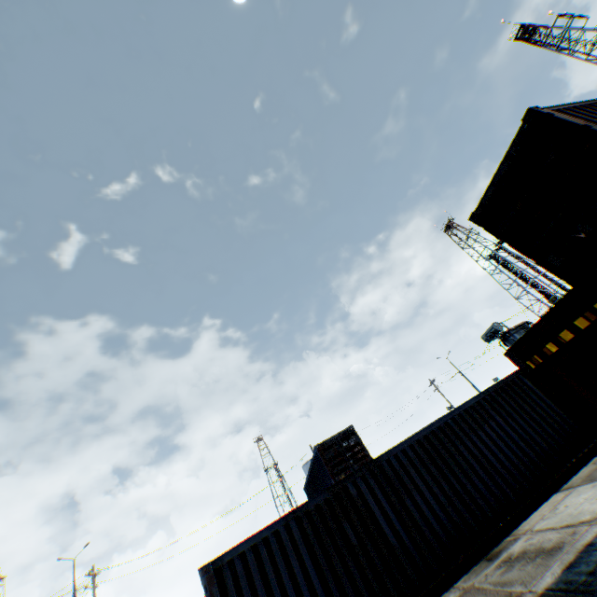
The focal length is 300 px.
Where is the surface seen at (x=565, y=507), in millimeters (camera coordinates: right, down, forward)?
(6183, 4845, 6906)

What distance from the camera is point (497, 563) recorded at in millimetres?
6473

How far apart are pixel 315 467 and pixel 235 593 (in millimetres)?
13465

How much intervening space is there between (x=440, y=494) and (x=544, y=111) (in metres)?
9.41

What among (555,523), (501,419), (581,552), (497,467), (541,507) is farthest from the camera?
(501,419)

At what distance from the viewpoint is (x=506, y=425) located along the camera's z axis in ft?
31.4

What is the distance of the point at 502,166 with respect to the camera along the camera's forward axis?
22.5 ft

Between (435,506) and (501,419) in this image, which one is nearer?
(435,506)

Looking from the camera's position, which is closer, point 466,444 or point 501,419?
point 466,444

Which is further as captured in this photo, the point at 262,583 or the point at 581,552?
the point at 262,583

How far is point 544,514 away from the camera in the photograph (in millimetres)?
7355

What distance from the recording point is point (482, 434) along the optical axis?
9336 mm

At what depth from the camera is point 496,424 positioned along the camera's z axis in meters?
9.58

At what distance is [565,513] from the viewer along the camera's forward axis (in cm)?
663

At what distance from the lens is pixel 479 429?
9.45 meters

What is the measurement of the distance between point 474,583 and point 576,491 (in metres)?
3.59

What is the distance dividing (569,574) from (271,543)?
5.83 metres

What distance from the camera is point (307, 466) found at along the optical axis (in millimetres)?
51250

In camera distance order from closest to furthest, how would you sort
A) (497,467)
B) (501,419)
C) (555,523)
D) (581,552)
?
(581,552), (555,523), (497,467), (501,419)

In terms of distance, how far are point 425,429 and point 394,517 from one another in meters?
2.68

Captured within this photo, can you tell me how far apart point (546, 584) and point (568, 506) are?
3221 millimetres

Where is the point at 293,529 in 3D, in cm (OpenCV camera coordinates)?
(-13, 583, 754)

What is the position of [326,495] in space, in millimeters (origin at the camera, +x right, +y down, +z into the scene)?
(741, 5313, 8039)
